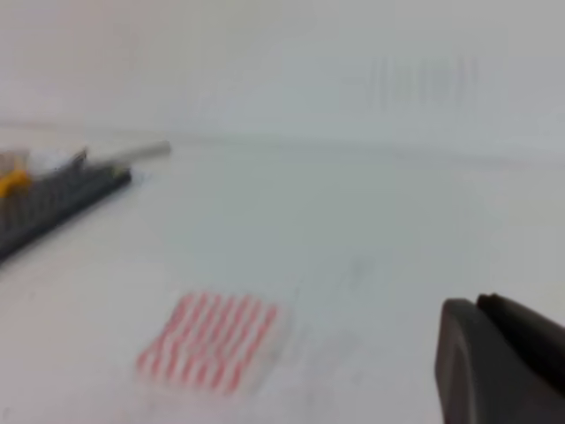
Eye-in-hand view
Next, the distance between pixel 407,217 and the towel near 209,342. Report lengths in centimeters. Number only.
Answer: 29.3
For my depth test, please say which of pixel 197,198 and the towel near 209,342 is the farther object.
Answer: pixel 197,198
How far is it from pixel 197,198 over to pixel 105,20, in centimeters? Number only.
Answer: 35.8
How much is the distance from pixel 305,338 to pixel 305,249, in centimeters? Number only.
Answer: 14.3
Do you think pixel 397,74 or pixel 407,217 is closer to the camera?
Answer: pixel 407,217
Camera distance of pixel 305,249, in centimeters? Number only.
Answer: 58.3
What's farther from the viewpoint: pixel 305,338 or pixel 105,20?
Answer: pixel 105,20
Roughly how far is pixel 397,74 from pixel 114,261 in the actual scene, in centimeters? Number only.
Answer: 46.2
